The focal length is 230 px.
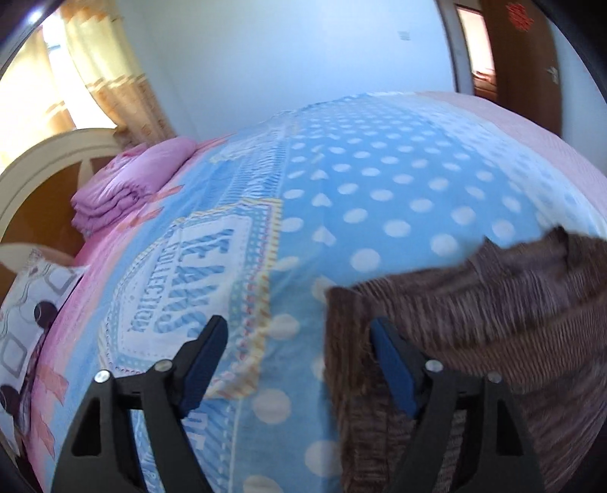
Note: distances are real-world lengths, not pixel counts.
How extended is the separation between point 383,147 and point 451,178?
0.501 feet

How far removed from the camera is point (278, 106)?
5.247ft

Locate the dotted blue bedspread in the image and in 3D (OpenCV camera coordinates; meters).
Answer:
[379,182], at (0.111, -0.102, 0.286)

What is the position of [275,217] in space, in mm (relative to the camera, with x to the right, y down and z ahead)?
(-26, -52, 285)

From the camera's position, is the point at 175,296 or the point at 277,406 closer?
the point at 277,406

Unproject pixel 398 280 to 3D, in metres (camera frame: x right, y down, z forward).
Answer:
(0.080, 0.016, 0.171)

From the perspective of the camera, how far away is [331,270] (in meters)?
0.204

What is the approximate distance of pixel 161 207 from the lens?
467 millimetres

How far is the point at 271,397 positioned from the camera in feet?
0.458

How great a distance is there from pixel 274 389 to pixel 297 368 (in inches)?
0.87

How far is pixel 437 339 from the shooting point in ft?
0.414

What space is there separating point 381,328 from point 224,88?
6.892ft

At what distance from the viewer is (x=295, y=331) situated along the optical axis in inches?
6.77

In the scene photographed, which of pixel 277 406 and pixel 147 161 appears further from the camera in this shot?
pixel 147 161

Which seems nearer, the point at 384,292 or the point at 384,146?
the point at 384,292

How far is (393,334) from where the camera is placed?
89 millimetres

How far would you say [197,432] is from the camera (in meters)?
0.127

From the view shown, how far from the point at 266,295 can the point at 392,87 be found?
6.653ft
